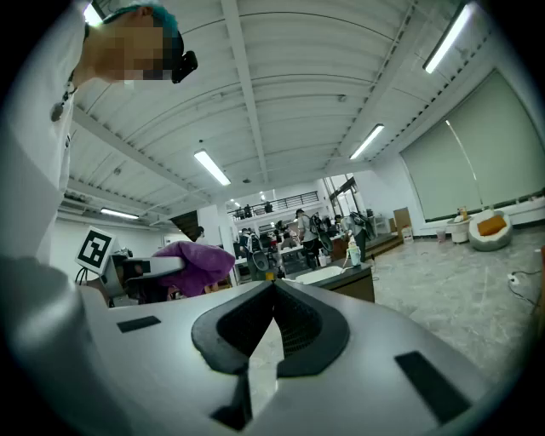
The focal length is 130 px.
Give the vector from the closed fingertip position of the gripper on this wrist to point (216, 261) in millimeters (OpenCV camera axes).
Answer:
(-92, 23, 102)

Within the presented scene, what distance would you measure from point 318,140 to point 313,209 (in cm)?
238.1

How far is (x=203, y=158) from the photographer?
1753 mm

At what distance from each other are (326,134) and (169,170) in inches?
127.94

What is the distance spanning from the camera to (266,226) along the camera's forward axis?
424.4 cm

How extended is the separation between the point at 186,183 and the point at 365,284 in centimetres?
364.2

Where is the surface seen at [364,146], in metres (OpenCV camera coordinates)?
(1.910, -1.529, 2.207)

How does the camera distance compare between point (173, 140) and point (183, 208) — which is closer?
point (173, 140)

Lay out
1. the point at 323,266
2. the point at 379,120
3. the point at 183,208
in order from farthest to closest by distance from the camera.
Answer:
1. the point at 183,208
2. the point at 379,120
3. the point at 323,266

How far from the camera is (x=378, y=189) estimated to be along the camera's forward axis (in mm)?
3716

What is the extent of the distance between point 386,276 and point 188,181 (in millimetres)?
4512

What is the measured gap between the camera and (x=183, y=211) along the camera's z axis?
3.81 m

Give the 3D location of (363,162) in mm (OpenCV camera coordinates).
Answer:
(3092, -1939, 3760)

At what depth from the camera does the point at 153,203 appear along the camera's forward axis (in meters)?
2.98

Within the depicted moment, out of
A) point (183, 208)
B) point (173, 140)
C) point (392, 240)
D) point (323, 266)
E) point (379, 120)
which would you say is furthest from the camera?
point (183, 208)

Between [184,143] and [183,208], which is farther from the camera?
[183,208]

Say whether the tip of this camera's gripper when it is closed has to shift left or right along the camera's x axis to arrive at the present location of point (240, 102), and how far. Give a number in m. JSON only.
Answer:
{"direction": "left", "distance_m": 0.415}

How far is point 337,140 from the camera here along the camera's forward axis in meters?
2.48

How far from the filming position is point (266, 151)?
8.038 feet

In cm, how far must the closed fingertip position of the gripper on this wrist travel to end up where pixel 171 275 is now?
19.1

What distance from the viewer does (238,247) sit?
3676mm

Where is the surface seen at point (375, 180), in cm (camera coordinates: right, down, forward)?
(356.4, -130.1, 374.5)

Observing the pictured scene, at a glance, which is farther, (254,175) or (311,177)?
(311,177)

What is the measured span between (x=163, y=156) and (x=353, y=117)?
3.48m

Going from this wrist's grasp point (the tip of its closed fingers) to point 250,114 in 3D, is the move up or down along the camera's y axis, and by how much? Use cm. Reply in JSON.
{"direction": "up", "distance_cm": 135.9}

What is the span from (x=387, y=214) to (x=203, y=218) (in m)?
6.11

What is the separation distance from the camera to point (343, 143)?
100.52 inches
